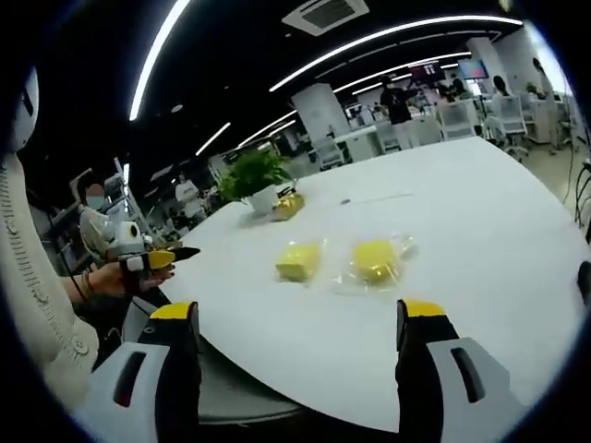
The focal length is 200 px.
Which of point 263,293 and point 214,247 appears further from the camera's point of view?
point 214,247

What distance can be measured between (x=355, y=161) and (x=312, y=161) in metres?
2.10

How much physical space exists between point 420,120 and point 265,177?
270.4cm

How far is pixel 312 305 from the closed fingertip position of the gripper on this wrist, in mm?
235

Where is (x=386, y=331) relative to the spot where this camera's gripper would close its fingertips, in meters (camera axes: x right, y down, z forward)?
(0.115, 0.105, 0.093)

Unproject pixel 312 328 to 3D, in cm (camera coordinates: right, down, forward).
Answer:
(2.6, 18.3, 28.8)

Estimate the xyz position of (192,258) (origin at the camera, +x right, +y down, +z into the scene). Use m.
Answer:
(-0.567, 0.220, 0.934)

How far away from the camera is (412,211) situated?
1.449ft

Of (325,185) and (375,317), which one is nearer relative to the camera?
(375,317)

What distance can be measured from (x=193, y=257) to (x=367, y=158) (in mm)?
3056

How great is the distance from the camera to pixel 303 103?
5146 mm

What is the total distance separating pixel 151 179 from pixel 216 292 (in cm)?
582.8

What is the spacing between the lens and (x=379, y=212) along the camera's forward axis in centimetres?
52.1

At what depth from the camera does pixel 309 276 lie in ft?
1.37

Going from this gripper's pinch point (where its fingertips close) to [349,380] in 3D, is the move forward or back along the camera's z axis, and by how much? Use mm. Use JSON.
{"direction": "forward", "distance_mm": 50}

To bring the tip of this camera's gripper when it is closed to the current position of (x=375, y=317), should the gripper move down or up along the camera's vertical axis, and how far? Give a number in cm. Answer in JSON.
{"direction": "down", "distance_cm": 9.6}

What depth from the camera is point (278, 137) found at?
5461mm

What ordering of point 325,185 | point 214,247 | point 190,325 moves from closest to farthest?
point 190,325
point 214,247
point 325,185

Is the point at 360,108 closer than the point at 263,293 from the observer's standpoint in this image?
No

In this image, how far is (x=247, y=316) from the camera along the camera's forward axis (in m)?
0.38

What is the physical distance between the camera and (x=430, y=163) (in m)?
0.64

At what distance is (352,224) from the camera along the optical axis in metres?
0.54

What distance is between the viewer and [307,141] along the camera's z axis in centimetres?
552.0

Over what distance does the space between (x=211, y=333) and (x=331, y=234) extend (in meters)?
0.41

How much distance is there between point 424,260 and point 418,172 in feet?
1.60

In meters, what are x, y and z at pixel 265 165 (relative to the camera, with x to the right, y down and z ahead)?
(-0.155, -0.258, 0.922)

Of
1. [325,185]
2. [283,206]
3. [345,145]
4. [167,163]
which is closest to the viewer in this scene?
[283,206]
